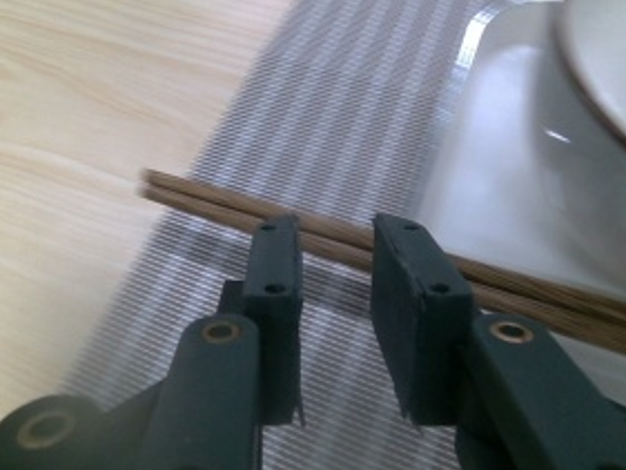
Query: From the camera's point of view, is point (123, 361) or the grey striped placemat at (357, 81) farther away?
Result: the grey striped placemat at (357, 81)
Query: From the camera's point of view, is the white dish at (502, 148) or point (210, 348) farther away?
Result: the white dish at (502, 148)
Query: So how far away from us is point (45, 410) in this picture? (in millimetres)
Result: 59 mm
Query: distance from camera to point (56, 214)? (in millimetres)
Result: 167 mm
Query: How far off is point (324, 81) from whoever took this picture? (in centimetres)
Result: 19.1 cm
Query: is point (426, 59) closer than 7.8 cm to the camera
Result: no
